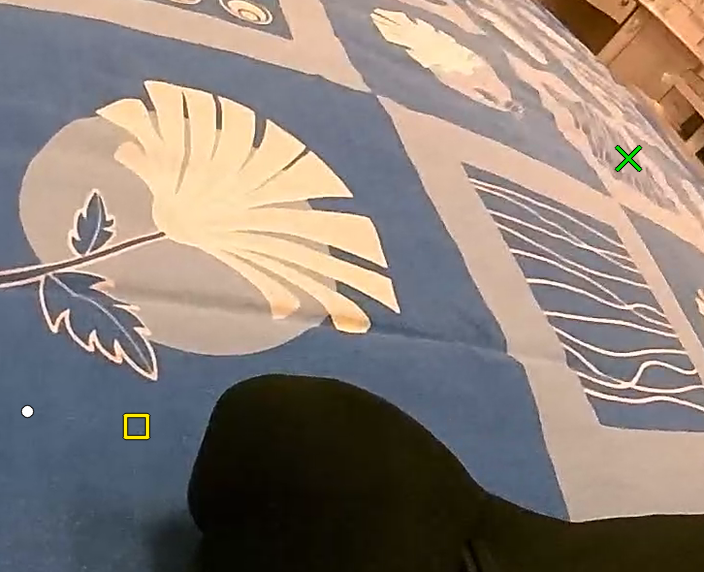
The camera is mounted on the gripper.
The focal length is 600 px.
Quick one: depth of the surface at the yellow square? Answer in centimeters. 12 centimeters
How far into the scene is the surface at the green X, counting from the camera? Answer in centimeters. 57 centimeters
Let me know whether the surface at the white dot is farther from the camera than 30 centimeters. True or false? false
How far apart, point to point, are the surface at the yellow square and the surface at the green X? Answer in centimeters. 59 centimeters
